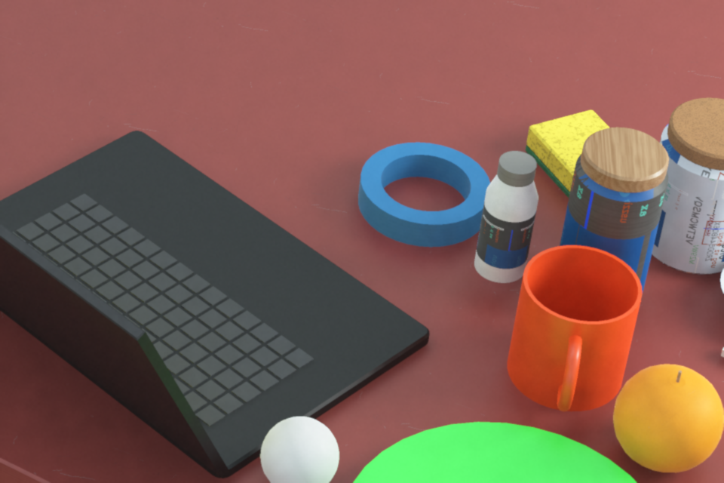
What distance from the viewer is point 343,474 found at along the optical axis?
1722 millimetres

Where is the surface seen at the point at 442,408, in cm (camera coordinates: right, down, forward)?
(6.1, 12.8, 178.6)

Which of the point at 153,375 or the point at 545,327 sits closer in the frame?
the point at 153,375

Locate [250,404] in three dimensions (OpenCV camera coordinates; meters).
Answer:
(-0.084, 0.122, 1.752)

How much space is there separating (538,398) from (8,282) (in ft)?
1.360

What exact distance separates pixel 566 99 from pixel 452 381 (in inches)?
15.72

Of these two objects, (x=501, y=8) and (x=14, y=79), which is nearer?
(x=14, y=79)

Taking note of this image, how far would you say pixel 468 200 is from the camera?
194.6cm

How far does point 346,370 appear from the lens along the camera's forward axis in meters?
1.790

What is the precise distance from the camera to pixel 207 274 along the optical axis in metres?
1.861

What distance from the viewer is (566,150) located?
2.006 metres

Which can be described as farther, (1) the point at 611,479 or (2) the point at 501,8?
(2) the point at 501,8

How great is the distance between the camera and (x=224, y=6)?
217.2cm

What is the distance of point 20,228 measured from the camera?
188.1 centimetres

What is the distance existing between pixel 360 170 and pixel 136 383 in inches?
16.53

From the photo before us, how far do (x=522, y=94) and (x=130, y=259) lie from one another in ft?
1.429

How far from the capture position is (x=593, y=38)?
7.182ft
